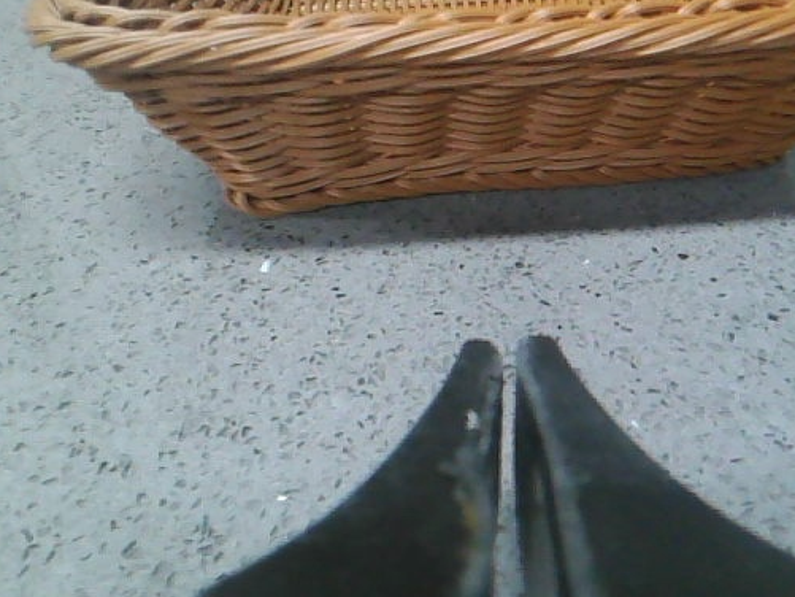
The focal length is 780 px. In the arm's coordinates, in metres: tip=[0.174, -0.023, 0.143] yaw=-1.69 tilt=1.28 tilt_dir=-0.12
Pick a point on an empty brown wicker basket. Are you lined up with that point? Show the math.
Empty brown wicker basket: at (486, 67)
Going straight down, the gripper lands at: (494, 574)
Gap right in the picture ≈ -0.004 m
Gap up in the picture ≈ 0.096 m
Picture right, in the arm's axes = (cos(yaw), sin(yaw)) = (cos(-1.69), sin(-1.69)) = (-0.119, -0.993)
Picture up, in the arm's axes = (-sin(yaw), cos(yaw)) = (0.993, -0.119)
Move = gap right × picture right + gap up × picture up = -0.004 × (-0.119, -0.993) + 0.096 × (0.993, -0.119) = (0.096, -0.007) m
Target = tip + move = (0.174, -0.023) + (0.096, -0.007) = (0.270, -0.030) m
Distance to move = √(0.096² + (-0.007)²) = 0.096 m
Lined up (within 0.02 m)? 0.096 ≥ 0.02, so no
